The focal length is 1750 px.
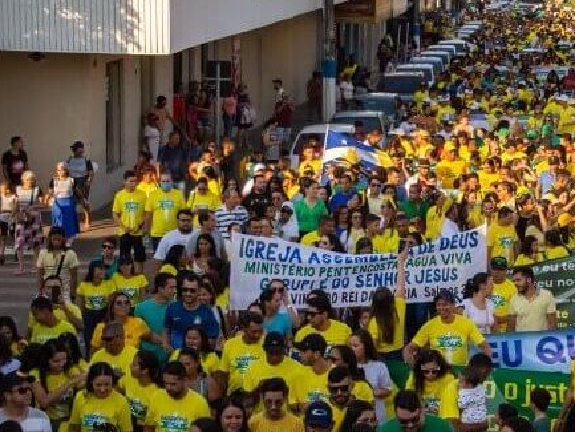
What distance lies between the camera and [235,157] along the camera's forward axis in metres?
37.2

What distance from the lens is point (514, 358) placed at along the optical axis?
13090mm

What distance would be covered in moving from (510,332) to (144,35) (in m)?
14.3

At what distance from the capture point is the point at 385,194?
19468 millimetres

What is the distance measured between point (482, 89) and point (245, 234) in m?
26.0

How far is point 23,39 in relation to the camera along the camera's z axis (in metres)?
26.9

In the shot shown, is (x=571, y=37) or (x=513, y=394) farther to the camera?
(x=571, y=37)

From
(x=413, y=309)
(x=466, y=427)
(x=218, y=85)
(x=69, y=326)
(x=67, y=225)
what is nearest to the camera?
(x=466, y=427)

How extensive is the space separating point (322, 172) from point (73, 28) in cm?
609

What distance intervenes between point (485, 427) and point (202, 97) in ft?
89.1

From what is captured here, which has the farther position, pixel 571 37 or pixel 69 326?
pixel 571 37

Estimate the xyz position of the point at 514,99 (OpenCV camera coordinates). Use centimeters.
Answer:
(483, -249, 3700)

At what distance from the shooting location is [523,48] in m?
66.4

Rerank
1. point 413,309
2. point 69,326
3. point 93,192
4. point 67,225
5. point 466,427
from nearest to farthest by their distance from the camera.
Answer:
point 466,427
point 69,326
point 413,309
point 67,225
point 93,192

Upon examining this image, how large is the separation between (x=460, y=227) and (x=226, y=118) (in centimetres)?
2058

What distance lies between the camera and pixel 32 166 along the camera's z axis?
28.1m

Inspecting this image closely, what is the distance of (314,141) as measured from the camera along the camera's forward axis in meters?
28.7

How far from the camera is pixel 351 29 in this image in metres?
65.7

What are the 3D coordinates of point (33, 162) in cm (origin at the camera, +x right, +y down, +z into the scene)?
(-399, -84, 2807)

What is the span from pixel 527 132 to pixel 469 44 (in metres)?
37.5

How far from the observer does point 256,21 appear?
119 feet

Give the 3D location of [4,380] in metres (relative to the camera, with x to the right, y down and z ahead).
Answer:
(-1.76, 1.03, 11.06)

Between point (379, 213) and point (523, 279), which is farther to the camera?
point (379, 213)
